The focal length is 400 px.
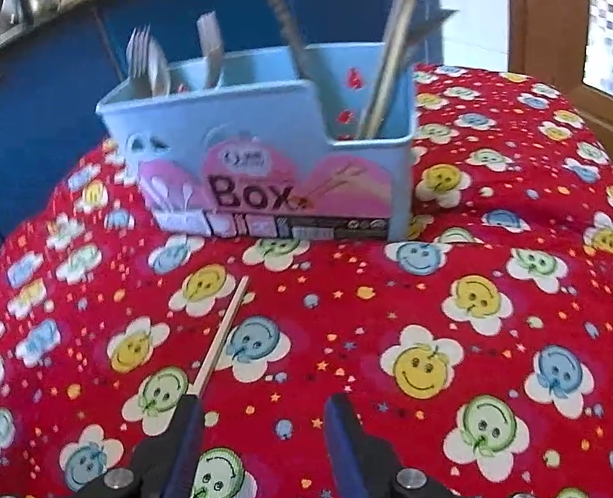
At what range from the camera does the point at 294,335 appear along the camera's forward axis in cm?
19.9

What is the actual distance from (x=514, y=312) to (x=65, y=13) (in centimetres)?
80.2

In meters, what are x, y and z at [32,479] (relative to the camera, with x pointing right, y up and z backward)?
(-0.150, -0.123, -0.149)

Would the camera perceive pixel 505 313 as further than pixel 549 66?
No

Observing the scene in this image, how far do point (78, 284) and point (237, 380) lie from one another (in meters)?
0.16

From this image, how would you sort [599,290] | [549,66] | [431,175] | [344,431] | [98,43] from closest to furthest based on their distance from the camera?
[344,431] → [599,290] → [431,175] → [98,43] → [549,66]

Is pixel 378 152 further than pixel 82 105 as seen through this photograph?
No

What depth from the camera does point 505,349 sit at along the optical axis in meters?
0.17

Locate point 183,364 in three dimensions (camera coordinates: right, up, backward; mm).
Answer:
(-65, -61, -194)

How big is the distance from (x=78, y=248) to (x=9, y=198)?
1.692 feet

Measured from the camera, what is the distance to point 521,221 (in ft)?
0.86

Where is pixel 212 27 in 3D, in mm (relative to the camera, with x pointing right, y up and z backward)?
(-52, 138, -209)

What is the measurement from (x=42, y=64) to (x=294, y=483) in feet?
2.53

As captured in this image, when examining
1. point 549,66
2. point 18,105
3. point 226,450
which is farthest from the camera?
point 549,66

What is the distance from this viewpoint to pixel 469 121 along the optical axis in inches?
13.27

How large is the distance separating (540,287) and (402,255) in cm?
8.5

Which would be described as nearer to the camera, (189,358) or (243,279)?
(189,358)

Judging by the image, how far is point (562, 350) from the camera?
6.52 inches

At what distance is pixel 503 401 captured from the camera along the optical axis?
0.15 m

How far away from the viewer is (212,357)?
0.19 m

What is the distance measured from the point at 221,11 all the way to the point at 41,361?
827 millimetres

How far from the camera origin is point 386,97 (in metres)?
0.21

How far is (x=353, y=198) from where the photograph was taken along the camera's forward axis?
225 millimetres
